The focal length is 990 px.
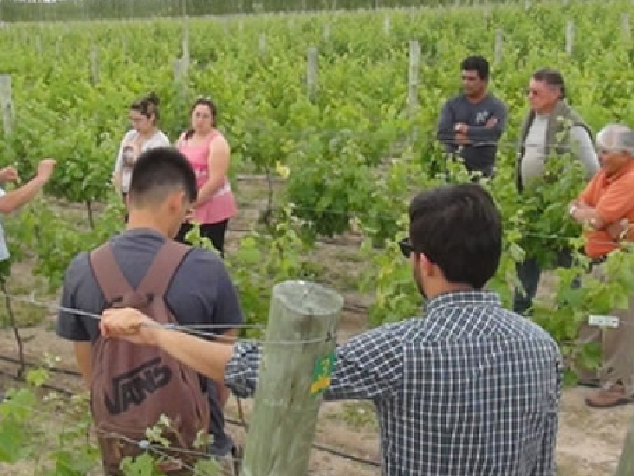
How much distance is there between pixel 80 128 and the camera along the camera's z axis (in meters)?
8.73

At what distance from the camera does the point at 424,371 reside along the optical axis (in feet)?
6.95

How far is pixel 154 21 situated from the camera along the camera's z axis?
37.7 meters

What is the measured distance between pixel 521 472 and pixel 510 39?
20838mm

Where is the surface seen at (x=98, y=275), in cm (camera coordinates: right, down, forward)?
(-61, 10, 274)

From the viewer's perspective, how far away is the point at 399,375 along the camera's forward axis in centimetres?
213

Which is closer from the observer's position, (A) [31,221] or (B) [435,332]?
(B) [435,332]

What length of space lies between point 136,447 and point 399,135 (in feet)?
20.0

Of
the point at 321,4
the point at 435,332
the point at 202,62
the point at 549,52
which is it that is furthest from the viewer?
the point at 321,4

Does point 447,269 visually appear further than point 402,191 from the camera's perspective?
No

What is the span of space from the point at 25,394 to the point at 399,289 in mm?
2335

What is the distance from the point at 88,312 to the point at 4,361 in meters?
4.43

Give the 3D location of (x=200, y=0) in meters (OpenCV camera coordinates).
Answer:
(-5.39, -10.96, 45.85)

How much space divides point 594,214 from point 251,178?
25.3 feet

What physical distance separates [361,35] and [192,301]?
22.8m

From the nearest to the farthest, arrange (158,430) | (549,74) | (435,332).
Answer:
(435,332) → (158,430) → (549,74)

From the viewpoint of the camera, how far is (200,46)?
83.5 ft

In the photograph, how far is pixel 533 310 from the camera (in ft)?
15.9

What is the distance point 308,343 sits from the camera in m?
2.02

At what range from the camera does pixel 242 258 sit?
15.6 ft

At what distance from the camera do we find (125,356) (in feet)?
8.95

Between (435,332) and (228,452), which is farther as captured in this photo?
(228,452)

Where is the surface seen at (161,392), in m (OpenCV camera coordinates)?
(-0.44, 0.43, 2.75)
